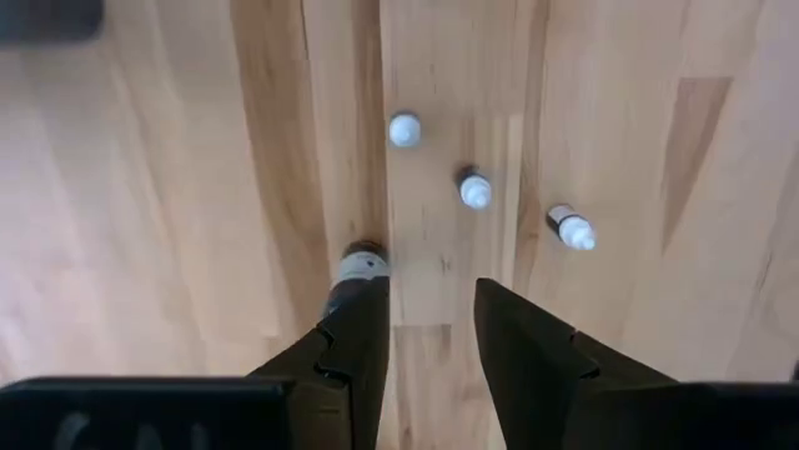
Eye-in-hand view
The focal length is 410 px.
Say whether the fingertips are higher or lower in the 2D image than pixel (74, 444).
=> Higher
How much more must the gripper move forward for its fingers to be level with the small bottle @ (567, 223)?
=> 142 millimeters
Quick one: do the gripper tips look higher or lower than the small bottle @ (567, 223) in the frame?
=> Lower
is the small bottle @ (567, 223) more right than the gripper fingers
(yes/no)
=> Yes
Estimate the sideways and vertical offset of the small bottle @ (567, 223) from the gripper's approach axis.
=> 92 millimeters to the right and 27 millimeters down
